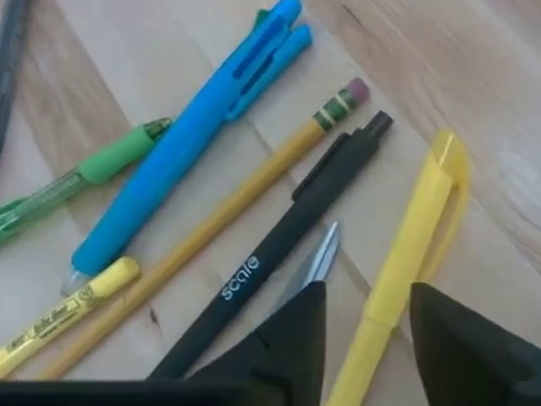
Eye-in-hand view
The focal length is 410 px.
horizontal and vertical fingertip correction for the yellow highlighter @ (438, 201) = Right 2.4 centimeters, up 1.8 centimeters.
the yellow marker @ (5, 358) target offset from the fingertips = Left 14.6 centimeters, down 5.6 centimeters, forward 4.4 centimeters.
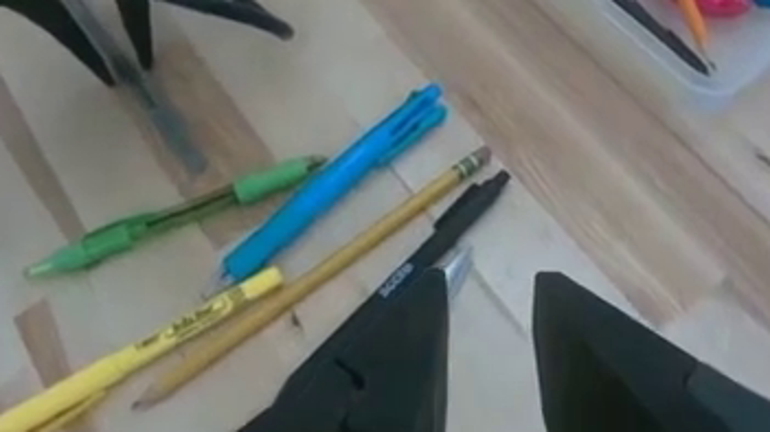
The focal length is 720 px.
horizontal and vertical fingertip correction for the pencil @ (229, 336) = Left 9.2 centimeters, down 11.5 centimeters.
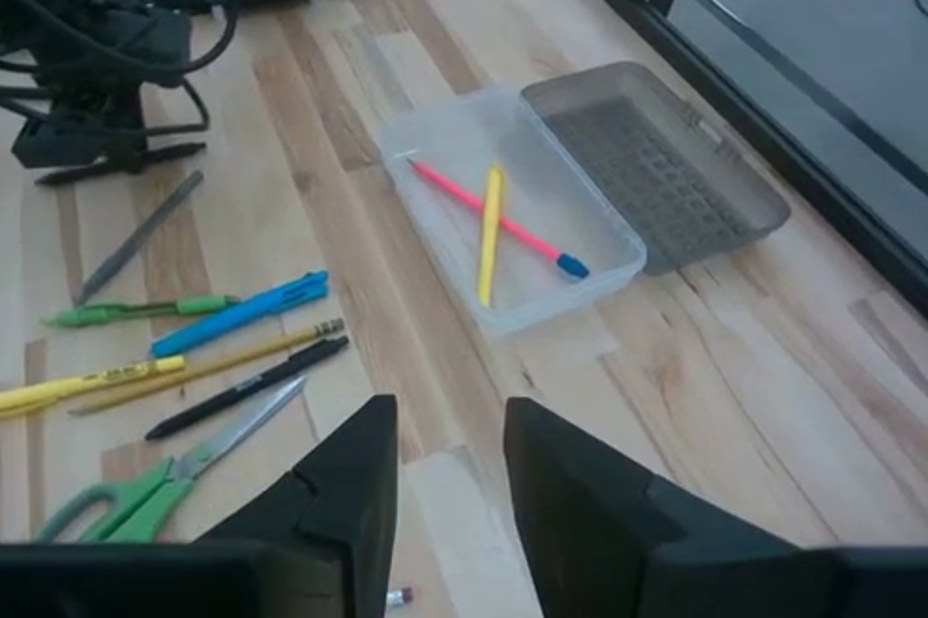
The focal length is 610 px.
horizontal and vertical fingertip correction for the green scissors @ (141, 499) = Left 16.1 centimeters, down 17.5 centimeters.
